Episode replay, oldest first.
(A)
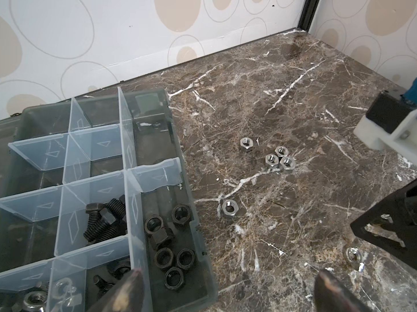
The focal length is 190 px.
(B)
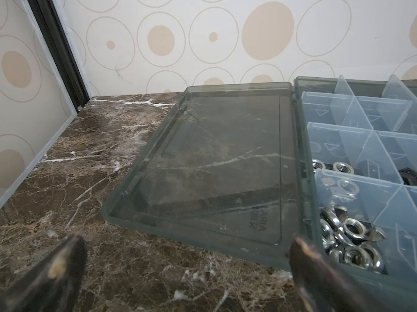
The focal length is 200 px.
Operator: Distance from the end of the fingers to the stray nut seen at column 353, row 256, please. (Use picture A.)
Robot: about 0.225 meters
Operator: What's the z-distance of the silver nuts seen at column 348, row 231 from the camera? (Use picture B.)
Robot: about 0.192 meters
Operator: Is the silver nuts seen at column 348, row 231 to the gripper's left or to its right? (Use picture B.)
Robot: right
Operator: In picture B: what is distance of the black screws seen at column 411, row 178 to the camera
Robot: about 0.206 meters
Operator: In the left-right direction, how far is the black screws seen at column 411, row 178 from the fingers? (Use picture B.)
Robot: right: 0.226 meters
